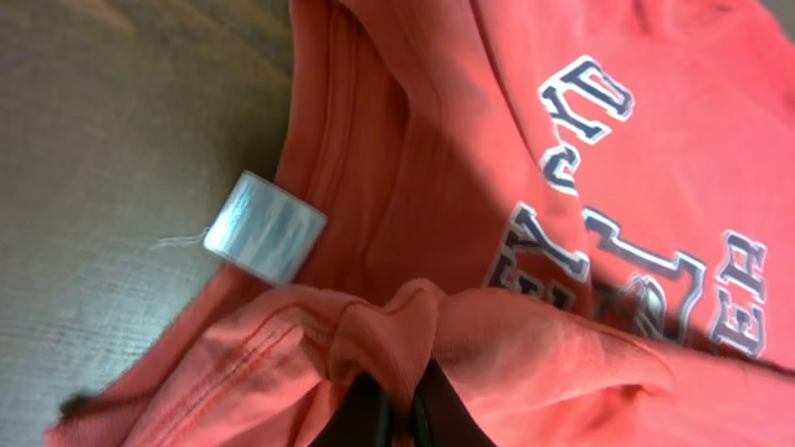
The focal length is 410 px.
Is it wrong to say that the navy-and-white lettering sits left of the small white tag located at (x=265, y=226) from the camera's point of view?
Yes.

If the image were rotated 180 degrees, which side would the navy-and-white lettering be on, right or left?
Left.

